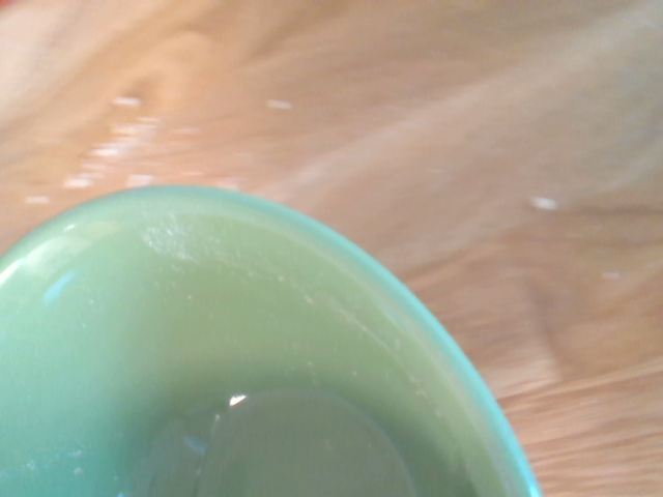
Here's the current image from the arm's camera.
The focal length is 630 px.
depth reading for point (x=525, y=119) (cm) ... 20.1
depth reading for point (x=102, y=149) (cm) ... 27.9
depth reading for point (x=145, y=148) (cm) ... 26.9
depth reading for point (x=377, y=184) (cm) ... 22.1
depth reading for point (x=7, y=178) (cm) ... 30.4
